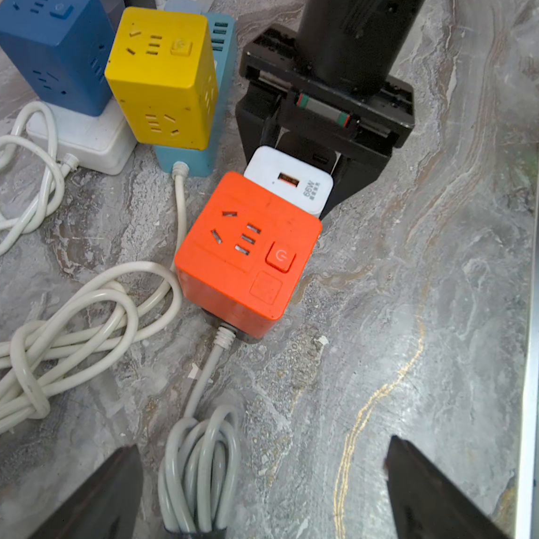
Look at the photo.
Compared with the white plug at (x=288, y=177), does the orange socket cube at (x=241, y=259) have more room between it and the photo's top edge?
yes

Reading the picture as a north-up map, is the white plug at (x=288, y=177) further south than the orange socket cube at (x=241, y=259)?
no

